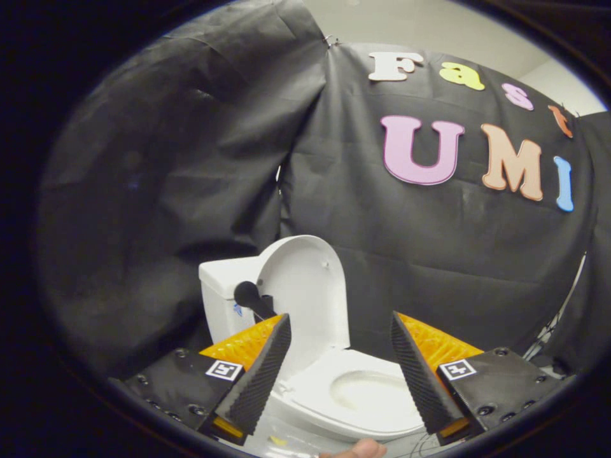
- open bowl in view: Yes
- point [330, 315] z distance from camera: 54 centimeters
- lens-to-point [274, 121] distance: 61 centimeters
- closer: the tank or point [345, 239]: The tank
